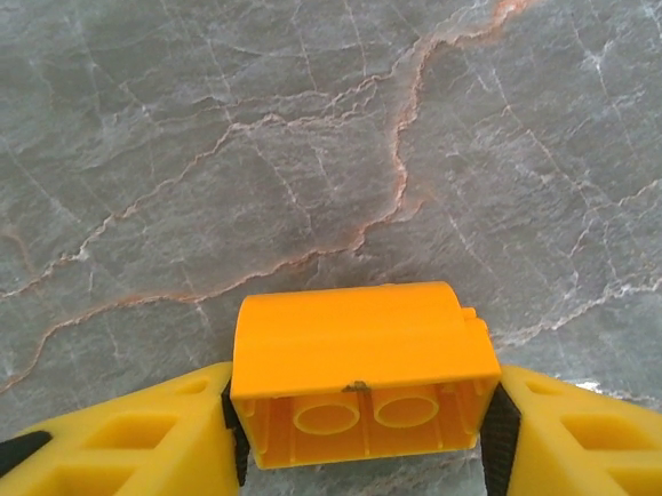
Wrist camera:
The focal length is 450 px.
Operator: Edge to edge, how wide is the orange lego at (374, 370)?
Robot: Maybe 1.9 in.
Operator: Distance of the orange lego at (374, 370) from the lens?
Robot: About 3.1 in.
